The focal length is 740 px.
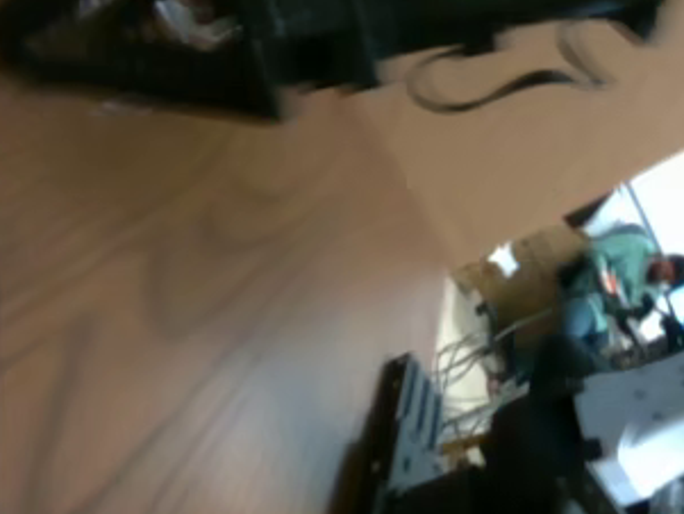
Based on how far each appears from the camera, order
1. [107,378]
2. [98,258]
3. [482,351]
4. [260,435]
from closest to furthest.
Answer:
[107,378]
[98,258]
[260,435]
[482,351]

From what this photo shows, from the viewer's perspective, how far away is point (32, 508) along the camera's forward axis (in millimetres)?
298

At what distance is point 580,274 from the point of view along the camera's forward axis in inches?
150.94

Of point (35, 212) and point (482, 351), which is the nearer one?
point (35, 212)

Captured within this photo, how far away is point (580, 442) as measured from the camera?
395 mm

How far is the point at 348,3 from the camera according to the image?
214 millimetres

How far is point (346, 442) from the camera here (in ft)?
1.716

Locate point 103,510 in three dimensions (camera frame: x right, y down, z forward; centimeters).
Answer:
(-9.7, 10.6, 32.3)

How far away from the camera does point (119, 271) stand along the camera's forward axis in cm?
40.6

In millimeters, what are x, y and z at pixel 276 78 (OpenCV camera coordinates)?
(-16, -45, 199)

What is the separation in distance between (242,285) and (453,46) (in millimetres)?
285

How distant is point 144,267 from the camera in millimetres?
424

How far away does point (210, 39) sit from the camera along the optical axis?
0.204 metres

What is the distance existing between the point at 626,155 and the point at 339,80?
2.526 feet

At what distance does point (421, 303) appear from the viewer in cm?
79.7

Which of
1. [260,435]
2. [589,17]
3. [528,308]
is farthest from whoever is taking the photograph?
[528,308]

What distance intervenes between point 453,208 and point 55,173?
0.634 metres

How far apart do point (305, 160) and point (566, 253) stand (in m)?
3.387

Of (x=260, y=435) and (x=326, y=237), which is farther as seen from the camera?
(x=326, y=237)

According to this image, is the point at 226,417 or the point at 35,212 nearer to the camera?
the point at 35,212

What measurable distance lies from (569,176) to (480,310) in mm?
3008

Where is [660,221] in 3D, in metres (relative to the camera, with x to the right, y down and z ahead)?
(1.741, -0.201, 3.846)

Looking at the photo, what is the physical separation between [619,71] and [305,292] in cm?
52.3
